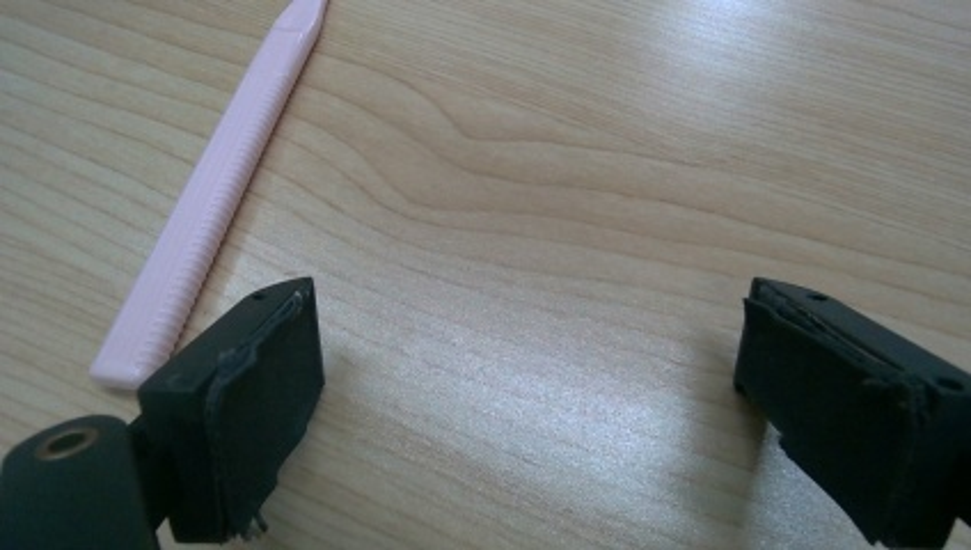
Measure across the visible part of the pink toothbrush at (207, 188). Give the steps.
Physical size ≈ 1.3 cm
Opposite edges: (190, 180), (237, 203)
Size in the image = sqrt((237 - 190)^2 + (203 - 180)^2) = 52 px
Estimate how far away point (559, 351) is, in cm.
10.5
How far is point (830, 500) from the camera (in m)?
0.091
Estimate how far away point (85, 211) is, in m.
0.123
